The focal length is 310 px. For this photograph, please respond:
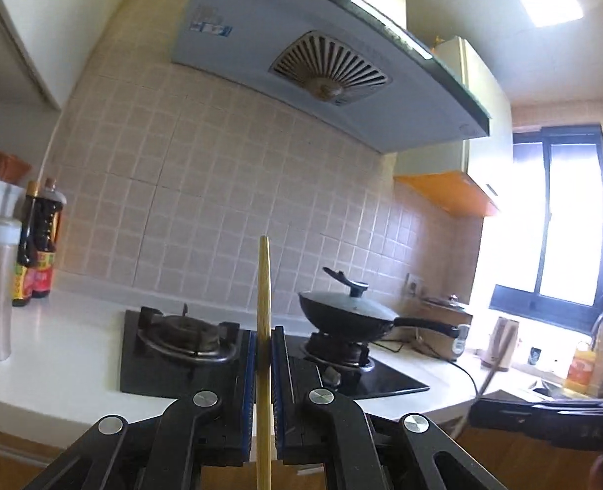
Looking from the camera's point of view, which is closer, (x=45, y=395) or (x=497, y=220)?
(x=45, y=395)

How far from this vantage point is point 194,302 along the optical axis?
87.4 centimetres

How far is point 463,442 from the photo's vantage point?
76.1 cm

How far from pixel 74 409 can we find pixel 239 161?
2.694ft

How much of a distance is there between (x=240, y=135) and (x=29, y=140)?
664 millimetres

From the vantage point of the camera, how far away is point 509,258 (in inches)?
58.31

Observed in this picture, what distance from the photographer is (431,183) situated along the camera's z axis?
1.19 m

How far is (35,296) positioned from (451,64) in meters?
1.66

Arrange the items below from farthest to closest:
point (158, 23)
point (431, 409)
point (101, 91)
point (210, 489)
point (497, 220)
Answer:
1. point (497, 220)
2. point (158, 23)
3. point (101, 91)
4. point (431, 409)
5. point (210, 489)

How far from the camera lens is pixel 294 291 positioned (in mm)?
1053

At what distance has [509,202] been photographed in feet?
3.99

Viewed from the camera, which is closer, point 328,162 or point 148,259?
point 148,259

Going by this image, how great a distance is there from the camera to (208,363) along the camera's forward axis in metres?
0.53

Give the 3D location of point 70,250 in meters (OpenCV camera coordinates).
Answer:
(-0.644, 0.005, 0.676)

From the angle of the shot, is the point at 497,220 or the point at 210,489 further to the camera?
the point at 497,220

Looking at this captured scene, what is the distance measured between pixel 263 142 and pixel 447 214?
106.1 cm

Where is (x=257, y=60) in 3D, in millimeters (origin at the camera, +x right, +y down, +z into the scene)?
(-115, -560, 792)

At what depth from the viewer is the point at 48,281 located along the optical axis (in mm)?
545

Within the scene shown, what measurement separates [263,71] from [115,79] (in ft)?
1.53

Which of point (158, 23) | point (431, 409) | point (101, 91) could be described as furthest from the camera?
point (158, 23)

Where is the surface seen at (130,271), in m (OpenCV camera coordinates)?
(-0.487, 0.071, 0.774)

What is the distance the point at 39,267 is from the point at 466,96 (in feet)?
3.92

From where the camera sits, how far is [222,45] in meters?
0.71
